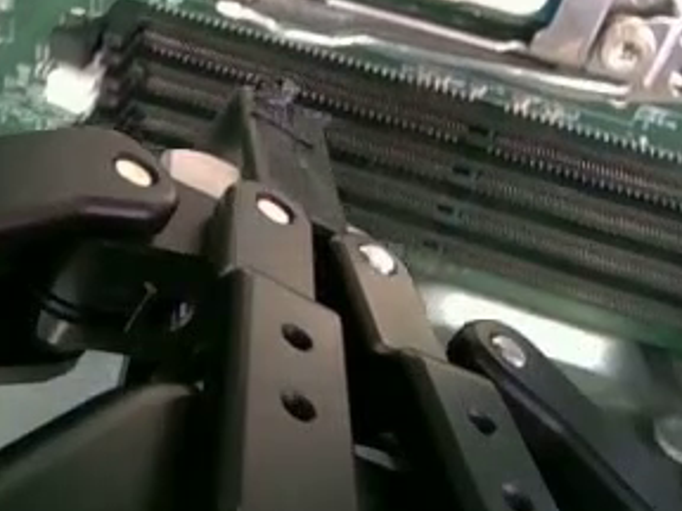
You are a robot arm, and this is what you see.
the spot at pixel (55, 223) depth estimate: 10 cm
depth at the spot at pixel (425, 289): 21 cm
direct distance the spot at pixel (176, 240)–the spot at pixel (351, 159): 9 cm
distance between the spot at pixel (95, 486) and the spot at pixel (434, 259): 14 cm
